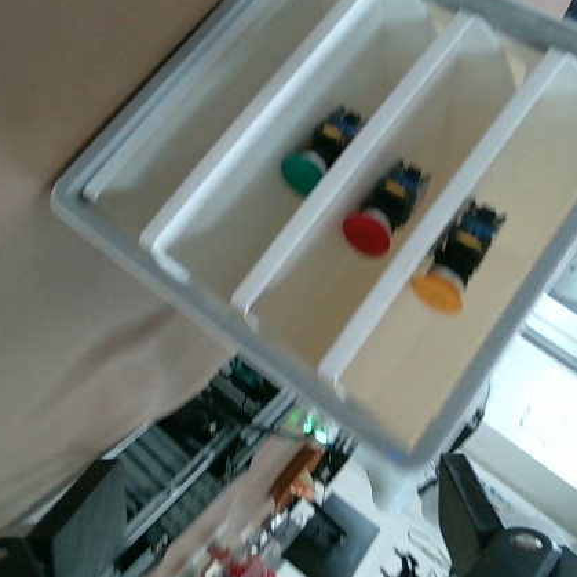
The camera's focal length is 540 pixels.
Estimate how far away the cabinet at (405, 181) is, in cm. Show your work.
Real size: about 28.3 cm
Opposite edges: (190, 38), (550, 278)
Apparent size = sqrt((550 - 190)^2 + (278 - 38)^2) = 433 px
Depth = focal length * real size / apparent size = 540 * 28.3 / 433 = 35.3 cm
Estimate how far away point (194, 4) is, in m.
0.361
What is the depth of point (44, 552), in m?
0.111
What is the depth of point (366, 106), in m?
0.431
